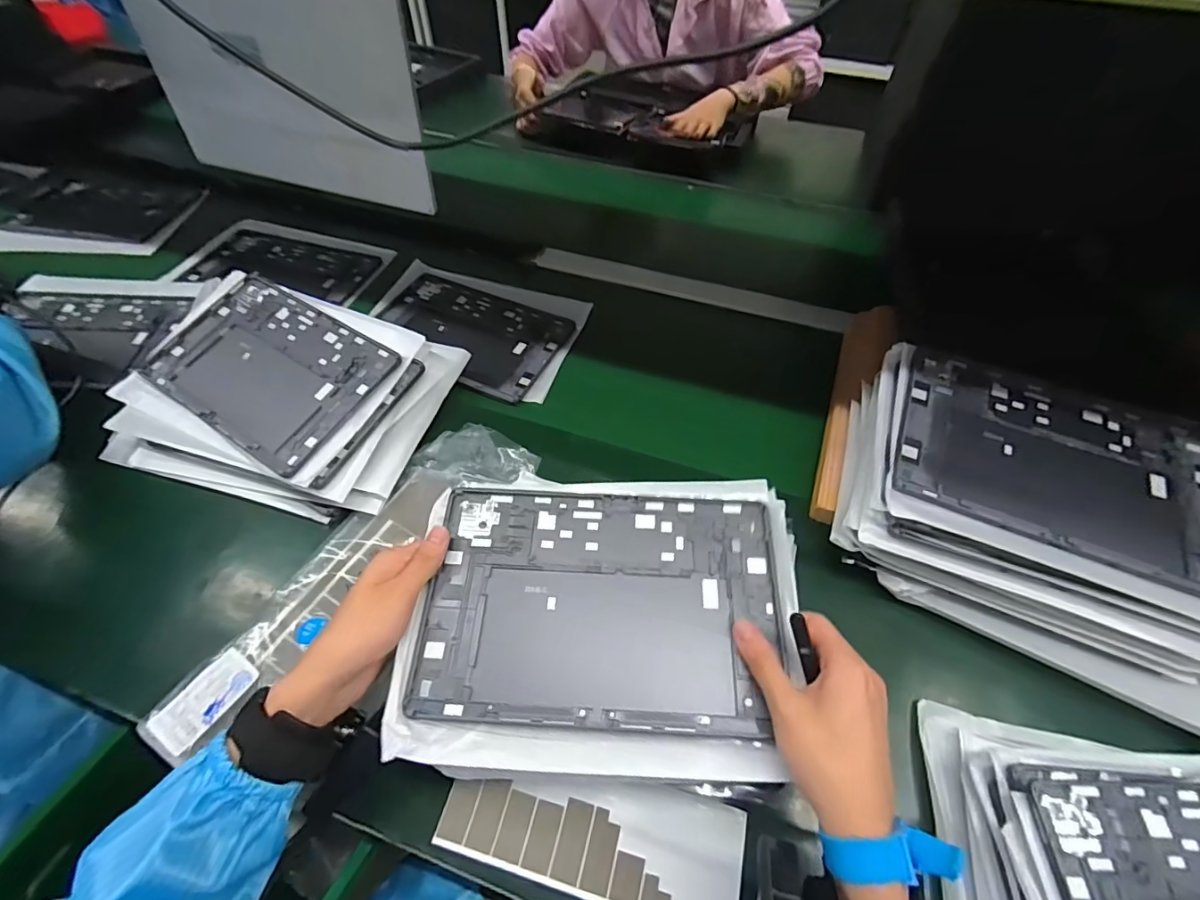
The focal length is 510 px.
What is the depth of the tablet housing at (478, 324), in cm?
68.3
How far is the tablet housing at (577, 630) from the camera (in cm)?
37.1
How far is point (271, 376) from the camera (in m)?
0.549
